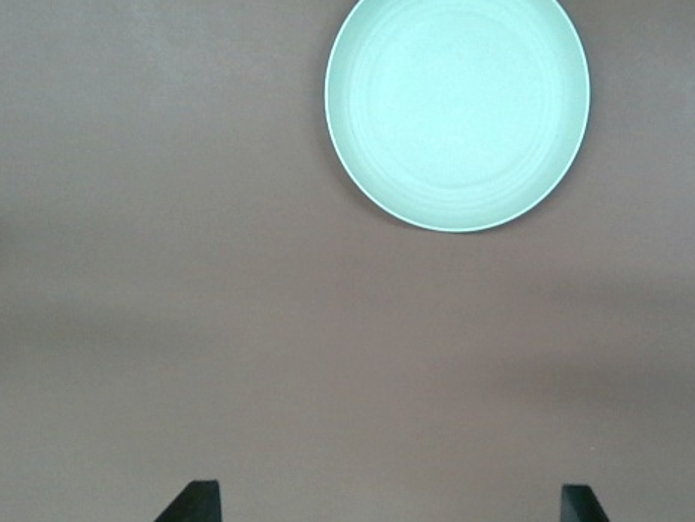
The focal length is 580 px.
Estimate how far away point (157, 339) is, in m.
0.565
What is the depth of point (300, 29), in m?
0.497
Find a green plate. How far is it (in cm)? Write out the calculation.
Position in the image: (458, 75)
Edge pixels: (325, 93), (589, 93)
Apparent size = 589 - 325 = 264 px
Actual size ≈ 22.4 cm
Distance from the camera = focal length · actual size / apparent size = 580 · 22.4 / 264 = 49.2 cm
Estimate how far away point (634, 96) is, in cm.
51.1
